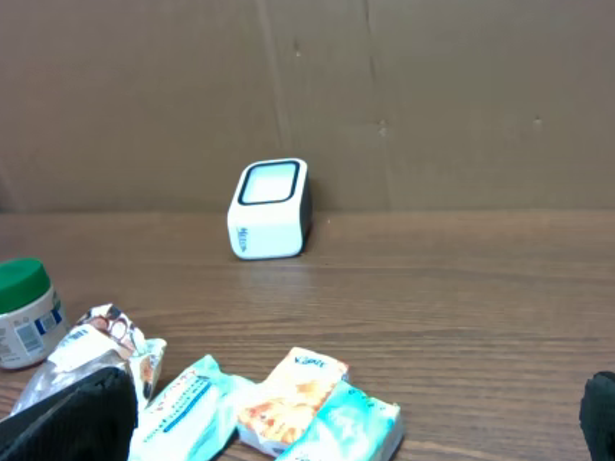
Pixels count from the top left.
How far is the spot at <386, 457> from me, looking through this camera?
Seen from the camera, the spot at <386, 457> lies at a depth of 28.8 centimetres.
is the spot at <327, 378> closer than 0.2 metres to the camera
No
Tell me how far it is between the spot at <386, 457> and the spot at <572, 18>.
A straight line from the spot at <386, 457> to the spot at <572, 18> would be 46.7 centimetres long.
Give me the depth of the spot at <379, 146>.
Measured from the camera, the spot at <379, 146> is 61.4 centimetres away.
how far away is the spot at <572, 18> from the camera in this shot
Looking through the camera, the spot at <572, 18> is about 46.0 centimetres away.
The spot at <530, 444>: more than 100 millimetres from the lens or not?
Yes
